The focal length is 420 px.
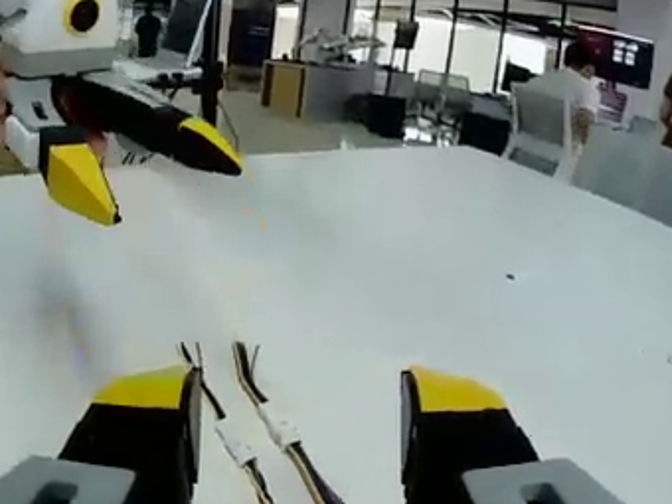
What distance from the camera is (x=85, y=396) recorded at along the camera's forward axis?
0.213 metres

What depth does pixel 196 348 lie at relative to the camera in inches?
10.95

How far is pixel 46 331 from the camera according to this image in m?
0.251

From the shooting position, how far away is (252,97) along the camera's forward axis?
17.465 feet

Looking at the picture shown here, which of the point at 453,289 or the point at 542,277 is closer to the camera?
the point at 453,289

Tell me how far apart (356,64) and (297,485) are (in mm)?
5429

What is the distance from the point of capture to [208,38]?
740 millimetres

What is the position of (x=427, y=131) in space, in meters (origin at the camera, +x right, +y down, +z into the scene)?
(1.112, -1.399, 4.736)

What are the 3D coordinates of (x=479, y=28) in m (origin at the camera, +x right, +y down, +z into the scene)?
(2.151, -3.100, 5.132)

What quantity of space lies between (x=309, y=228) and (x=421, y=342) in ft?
0.718

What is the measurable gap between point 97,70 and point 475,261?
421mm

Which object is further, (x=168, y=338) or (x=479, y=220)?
(x=479, y=220)

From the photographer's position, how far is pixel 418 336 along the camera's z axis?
328 mm

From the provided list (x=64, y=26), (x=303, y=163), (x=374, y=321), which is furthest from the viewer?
(x=303, y=163)

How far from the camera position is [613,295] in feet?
1.389

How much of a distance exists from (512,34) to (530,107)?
3935 millimetres

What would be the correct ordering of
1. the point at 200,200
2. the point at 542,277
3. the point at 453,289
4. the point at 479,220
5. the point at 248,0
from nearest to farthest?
the point at 453,289 < the point at 542,277 < the point at 200,200 < the point at 479,220 < the point at 248,0

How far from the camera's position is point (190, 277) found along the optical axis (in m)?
0.358

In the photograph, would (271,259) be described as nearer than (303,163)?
Yes

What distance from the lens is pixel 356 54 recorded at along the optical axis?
5.203m

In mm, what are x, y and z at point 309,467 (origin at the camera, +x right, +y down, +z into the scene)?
(-11, 117, 204)

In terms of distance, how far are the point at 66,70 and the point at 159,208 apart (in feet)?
0.929

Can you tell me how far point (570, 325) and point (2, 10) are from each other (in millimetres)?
525
